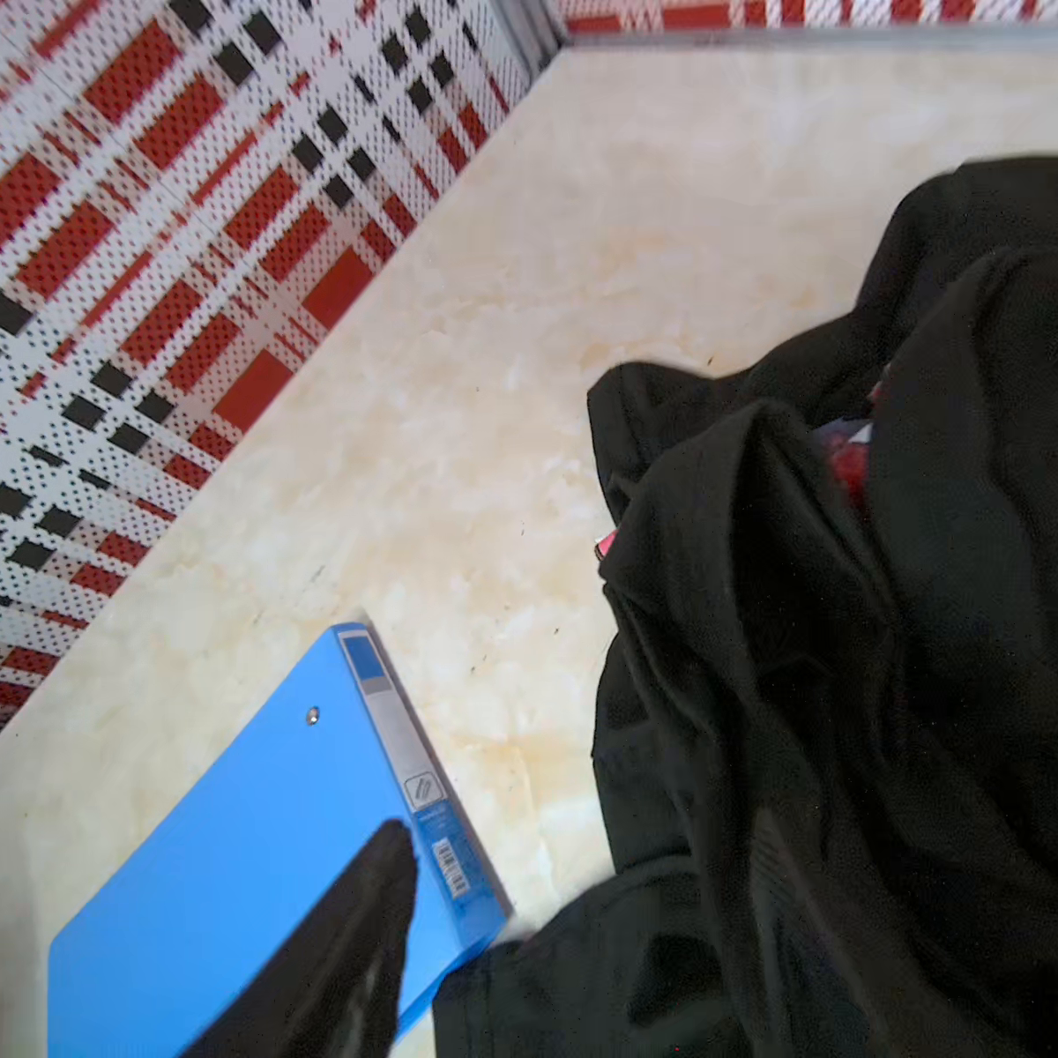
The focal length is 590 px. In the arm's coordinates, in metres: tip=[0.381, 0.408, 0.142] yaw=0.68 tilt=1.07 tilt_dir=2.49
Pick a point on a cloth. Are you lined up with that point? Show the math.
Cloth: pixel (912, 703)
Going straight down, the gripper lands at: (744, 882)
Offset right in the image ≈ 0.057 m
Offset up in the image ≈ 0.030 m
Image right, in the arm's axes = (cos(yaw), sin(yaw)) = (cos(0.68), sin(0.68)) = (0.778, 0.629)
Image up, in the arm's axes = (-sin(yaw), cos(yaw)) = (-0.629, 0.778)
Move = offset right × image right + offset up × image up = 0.057 × (0.778, 0.629) + 0.030 × (-0.629, 0.778) = (0.025, 0.059) m
Goal = tip + move = (0.381, 0.408) + (0.025, 0.059) = (0.406, 0.467) m
Distance to move = √(0.025² + 0.059²) = 0.064 m
Lined up (within 0.02 m)? 0.064 ≥ 0.02, so no
